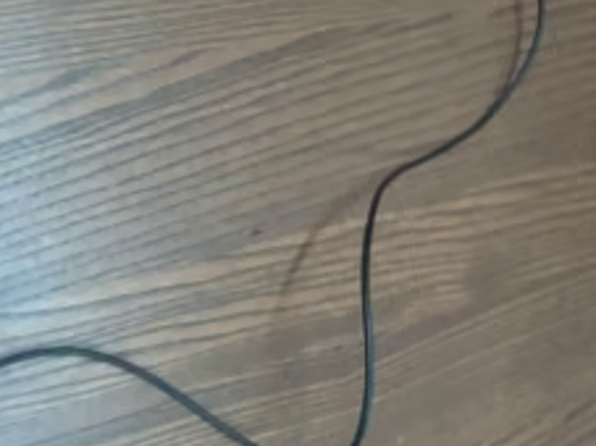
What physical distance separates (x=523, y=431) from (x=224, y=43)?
12.85 inches

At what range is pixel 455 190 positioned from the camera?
59.2 cm

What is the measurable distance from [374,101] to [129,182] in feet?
0.580

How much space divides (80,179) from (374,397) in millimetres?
228

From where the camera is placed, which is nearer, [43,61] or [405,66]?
[43,61]

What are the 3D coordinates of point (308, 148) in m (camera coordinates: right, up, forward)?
(0.004, 0.046, 0.539)

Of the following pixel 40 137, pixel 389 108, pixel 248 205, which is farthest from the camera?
pixel 389 108

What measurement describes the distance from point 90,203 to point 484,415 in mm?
299

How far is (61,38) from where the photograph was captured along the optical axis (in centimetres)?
46.7

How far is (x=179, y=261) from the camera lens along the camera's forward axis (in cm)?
48.7

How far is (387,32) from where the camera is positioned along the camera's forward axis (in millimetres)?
579

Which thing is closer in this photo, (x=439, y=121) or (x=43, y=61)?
(x=43, y=61)

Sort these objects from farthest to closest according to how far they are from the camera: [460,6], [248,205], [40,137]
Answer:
[460,6]
[248,205]
[40,137]

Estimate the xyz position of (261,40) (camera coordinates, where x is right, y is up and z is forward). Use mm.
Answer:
(-25, 111, 531)

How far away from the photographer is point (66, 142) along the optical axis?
0.461 m

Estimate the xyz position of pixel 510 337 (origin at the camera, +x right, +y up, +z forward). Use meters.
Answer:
(0.140, -0.078, 0.602)

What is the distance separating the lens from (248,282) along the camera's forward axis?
1.663ft

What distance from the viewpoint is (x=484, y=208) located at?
0.603 m

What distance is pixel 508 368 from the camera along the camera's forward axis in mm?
598

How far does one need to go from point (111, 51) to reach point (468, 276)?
10.91 inches

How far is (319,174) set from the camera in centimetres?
54.0

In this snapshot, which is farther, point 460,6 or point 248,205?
point 460,6

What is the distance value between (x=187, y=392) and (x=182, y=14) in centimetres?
22.1
